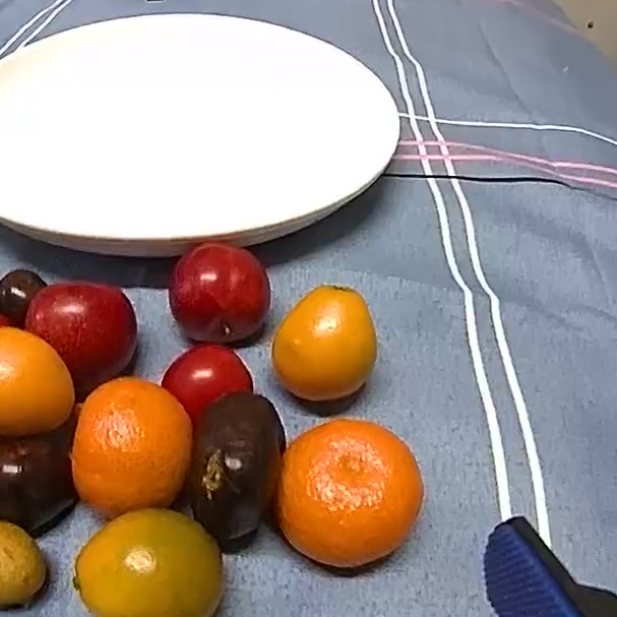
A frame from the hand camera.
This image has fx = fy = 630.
If this photo were placed immediately to the left of another photo, would the green-yellow citrus @ (147, 574) be closer to the join than to this photo's outer edge?
no
Looking from the camera, where would a wedge on the mandarin @ (348, 491) stop it from drifting sideways into the green-yellow citrus @ (147, 574), left or right?
left
